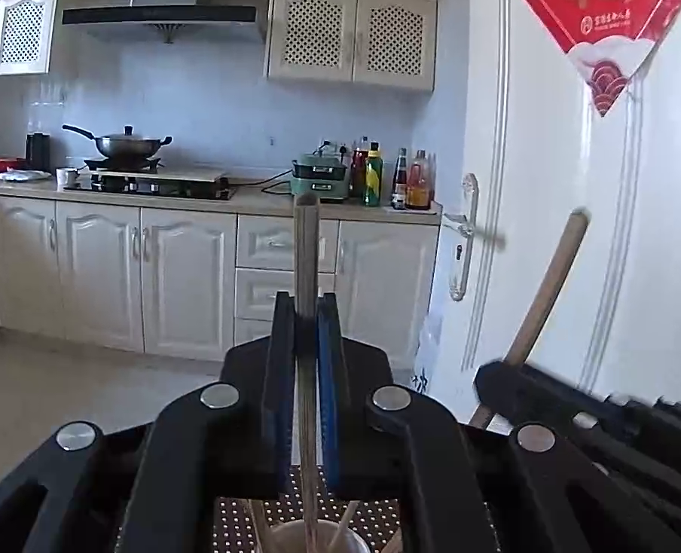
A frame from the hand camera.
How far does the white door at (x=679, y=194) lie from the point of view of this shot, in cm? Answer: 39.0 cm
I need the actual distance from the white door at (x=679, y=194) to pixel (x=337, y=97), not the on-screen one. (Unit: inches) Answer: 73.6 in
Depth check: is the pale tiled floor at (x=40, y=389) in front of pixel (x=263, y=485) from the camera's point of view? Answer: nope
